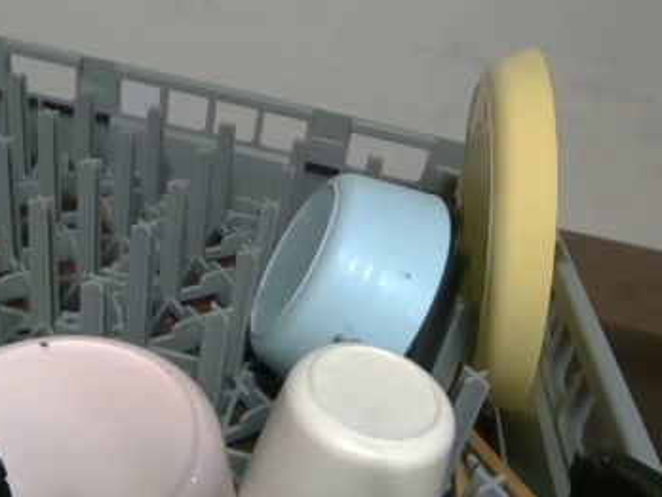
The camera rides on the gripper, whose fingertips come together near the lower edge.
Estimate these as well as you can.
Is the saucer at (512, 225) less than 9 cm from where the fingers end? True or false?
False.
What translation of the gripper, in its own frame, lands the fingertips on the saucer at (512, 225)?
Right: 8.9 cm / down: 2.0 cm / forward: 15.3 cm.
